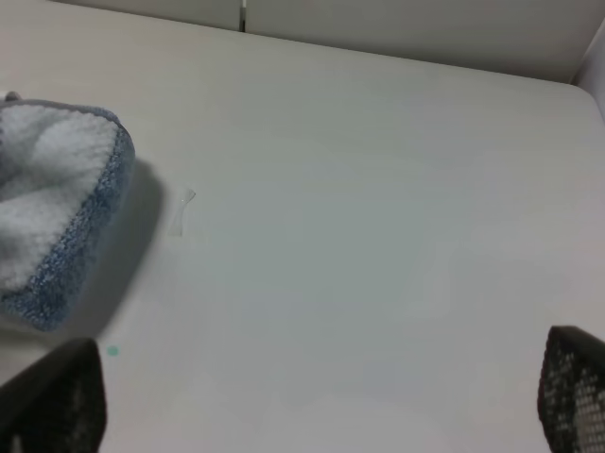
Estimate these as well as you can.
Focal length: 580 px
| required lateral move for the fluffy towel @ (66, 155) | left |
| end effector approach offset of the fluffy towel @ (66, 155) (centimetres) | 30.1 |
